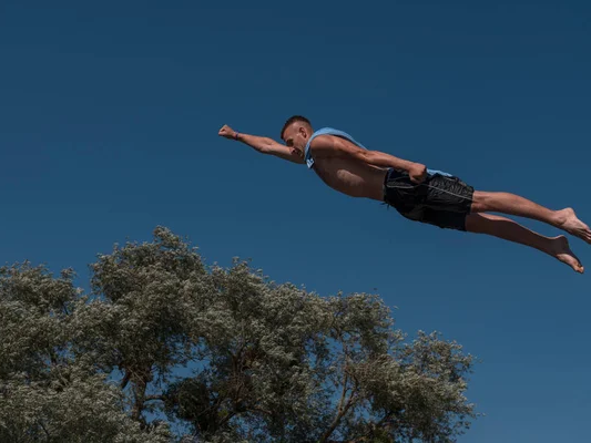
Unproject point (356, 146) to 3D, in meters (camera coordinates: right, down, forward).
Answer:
(0.56, -0.69, 7.63)

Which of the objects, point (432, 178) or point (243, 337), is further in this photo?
point (243, 337)

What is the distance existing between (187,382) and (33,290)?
5.61m

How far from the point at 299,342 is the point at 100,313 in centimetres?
656

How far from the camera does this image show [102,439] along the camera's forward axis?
1965cm

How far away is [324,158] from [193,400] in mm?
19672

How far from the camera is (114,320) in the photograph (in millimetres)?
24170

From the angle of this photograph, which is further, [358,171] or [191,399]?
[191,399]

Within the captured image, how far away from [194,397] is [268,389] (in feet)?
8.04

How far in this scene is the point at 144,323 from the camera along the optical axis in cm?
2451

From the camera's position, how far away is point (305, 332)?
87.3 ft

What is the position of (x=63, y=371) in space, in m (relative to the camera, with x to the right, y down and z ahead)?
(-6.34, 4.11, 22.66)

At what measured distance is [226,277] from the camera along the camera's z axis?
1077 inches

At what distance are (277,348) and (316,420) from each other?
2.88m

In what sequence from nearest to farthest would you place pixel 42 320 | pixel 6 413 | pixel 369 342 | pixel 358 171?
pixel 358 171 < pixel 6 413 < pixel 42 320 < pixel 369 342

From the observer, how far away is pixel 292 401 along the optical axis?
25.5 meters

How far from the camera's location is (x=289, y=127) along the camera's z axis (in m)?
8.17

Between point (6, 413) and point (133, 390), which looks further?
point (133, 390)

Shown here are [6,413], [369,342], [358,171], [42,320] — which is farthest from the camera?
[369,342]

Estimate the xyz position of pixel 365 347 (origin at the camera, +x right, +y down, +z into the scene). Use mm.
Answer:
(2324, 4188, 27704)

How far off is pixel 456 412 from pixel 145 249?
11.7 m

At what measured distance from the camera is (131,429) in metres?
20.3

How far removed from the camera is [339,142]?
7596 millimetres
